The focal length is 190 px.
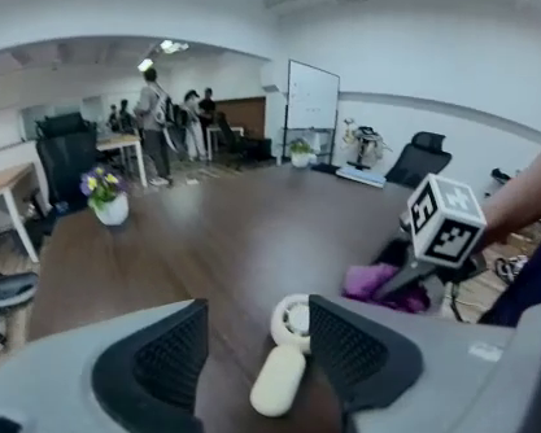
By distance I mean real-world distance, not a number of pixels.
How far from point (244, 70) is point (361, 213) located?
15.566 feet

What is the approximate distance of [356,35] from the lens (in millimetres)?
2283

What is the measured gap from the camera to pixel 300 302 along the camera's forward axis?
244 mm

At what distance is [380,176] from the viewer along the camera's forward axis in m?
0.867

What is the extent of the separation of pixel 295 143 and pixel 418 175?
126.3cm

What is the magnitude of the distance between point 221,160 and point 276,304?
4.150m

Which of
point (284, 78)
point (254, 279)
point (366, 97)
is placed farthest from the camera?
point (284, 78)

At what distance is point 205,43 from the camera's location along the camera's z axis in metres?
2.215

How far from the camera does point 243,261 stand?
0.364 metres

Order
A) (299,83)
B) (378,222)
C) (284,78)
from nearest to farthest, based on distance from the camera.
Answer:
(378,222) < (299,83) < (284,78)

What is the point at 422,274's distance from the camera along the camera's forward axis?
22.2 cm

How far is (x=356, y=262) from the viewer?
0.376m

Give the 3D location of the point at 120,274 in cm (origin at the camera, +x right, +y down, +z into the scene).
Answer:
(-27.3, 11.1, 29.7)

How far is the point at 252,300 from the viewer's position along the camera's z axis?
0.289m

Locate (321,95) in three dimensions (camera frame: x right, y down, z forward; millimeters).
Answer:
(787, -1813, 2625)

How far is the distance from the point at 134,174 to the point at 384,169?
4370 mm

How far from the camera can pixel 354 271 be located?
0.316 metres

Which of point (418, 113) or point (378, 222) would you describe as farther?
point (418, 113)

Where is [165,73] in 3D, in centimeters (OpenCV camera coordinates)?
(-304.6, -423.0, 446.3)

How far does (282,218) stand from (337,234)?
146mm

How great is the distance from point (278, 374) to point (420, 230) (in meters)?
0.219

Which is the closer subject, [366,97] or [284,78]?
[366,97]

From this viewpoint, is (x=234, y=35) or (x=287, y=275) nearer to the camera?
(x=287, y=275)
